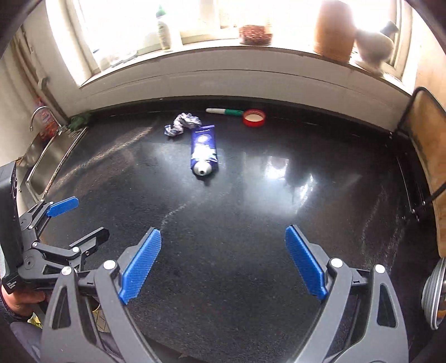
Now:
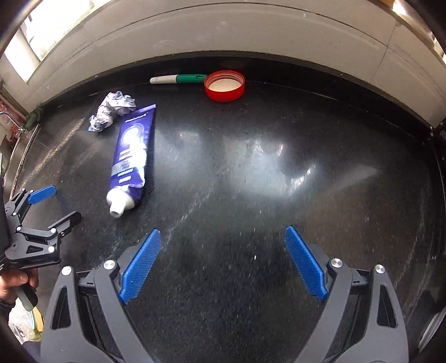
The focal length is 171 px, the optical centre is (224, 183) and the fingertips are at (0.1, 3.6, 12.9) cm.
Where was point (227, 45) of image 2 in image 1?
[256, 94]
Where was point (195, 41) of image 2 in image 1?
[237, 89]
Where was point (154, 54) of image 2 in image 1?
[210, 94]
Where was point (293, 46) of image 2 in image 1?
[292, 96]
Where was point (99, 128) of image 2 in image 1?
[174, 133]
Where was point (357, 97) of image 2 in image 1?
[333, 123]
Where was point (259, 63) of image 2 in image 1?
[274, 107]
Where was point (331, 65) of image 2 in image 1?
[315, 105]
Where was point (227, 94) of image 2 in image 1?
[255, 123]
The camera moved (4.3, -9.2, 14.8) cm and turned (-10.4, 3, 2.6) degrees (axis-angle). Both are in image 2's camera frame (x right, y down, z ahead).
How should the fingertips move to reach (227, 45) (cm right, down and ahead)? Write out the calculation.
Same point in image 1: (256, 94)
Lens distortion: too large to triangulate
Depth by eye ~ 17.1 cm
Right of the camera ~ 0.4 cm
Down from the camera ~ -17.9 cm
Offset = (right, down, depth) - fingertips = (0.4, -17.9, 17.1) - (0.1, 3.6, 12.9) = (0.3, -21.5, 4.2) cm
Between the fingers? no
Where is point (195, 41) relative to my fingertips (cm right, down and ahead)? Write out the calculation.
Same point in image 1: (237, 89)
Lens distortion: too large to triangulate
Depth by eye ~ 16.9 cm
Right of the camera ~ -3.8 cm
Down from the camera ~ -19.1 cm
Offset = (right, down, depth) - fingertips = (-3.8, -19.1, 16.9) - (0.1, 3.6, 12.9) = (-3.9, -22.7, 4.0) cm
Between the fingers? no
